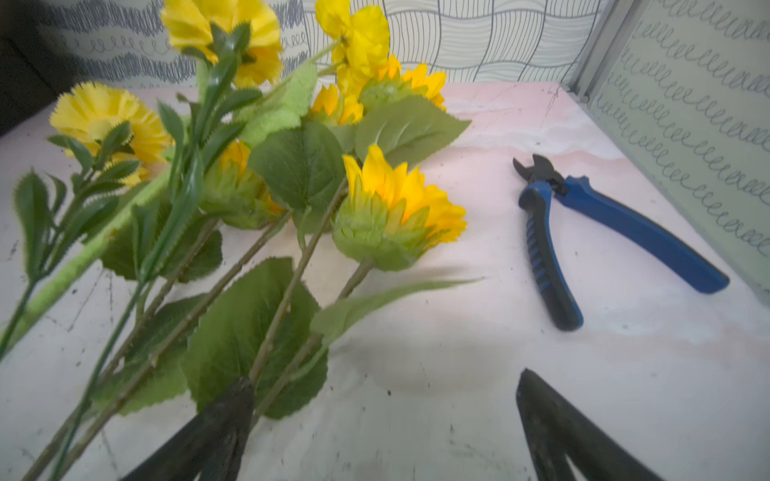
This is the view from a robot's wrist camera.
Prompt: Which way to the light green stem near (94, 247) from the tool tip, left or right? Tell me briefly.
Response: Should be left.

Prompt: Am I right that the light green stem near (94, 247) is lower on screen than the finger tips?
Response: No.

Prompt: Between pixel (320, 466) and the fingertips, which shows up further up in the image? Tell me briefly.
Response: The fingertips are further up in the image.

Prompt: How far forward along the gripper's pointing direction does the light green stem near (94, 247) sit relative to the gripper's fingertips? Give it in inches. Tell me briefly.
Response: Approximately 1.9 inches.

